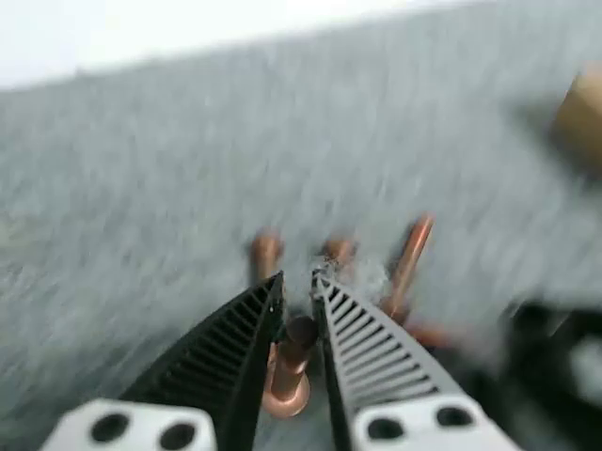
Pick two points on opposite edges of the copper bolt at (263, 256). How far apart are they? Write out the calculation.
True size ≈ 1.7 cm
Endpoints: (252, 256), (279, 256)
Size in the image = 279 - 252 = 27 px
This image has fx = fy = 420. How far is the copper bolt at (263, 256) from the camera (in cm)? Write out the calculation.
Depth = focal length × true size / size in the image = 420 × 1.7 / 27 = 26.4 cm
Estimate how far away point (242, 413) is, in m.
0.09
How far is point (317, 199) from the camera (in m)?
0.29
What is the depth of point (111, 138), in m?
0.34
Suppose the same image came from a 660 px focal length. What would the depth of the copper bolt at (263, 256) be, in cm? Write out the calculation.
Depth = focal length × true size / size in the image = 660 × 1.7 / 27 = 41.6 cm
